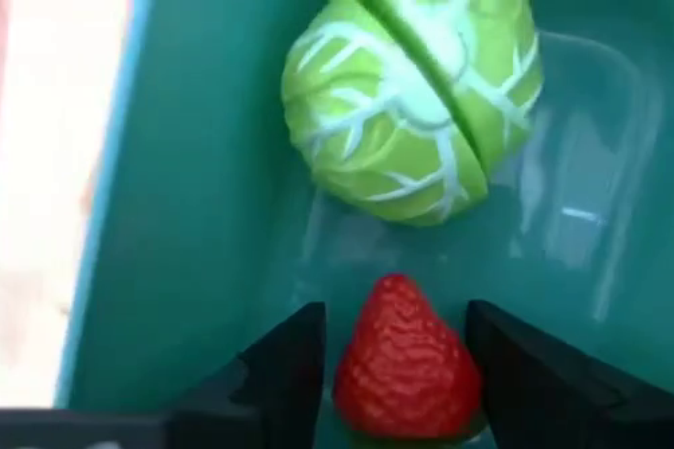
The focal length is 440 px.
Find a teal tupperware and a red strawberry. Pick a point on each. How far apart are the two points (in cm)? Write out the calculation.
Teal tupperware: pixel (615, 242), depth ~ 10.4 cm
Red strawberry: pixel (407, 382), depth ~ 8.9 cm
Difference in the image plane ~ 5.9 cm
Depth difference = 10.4 - 8.9 = 1.5 cm
Total distance = sqrt(difference in the image plane**2 + depth difference**2) = sqrt(5.9**2 + 1.5**2) = 6.1 cm
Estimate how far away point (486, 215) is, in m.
0.108
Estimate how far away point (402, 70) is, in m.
0.071
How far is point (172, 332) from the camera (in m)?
0.082
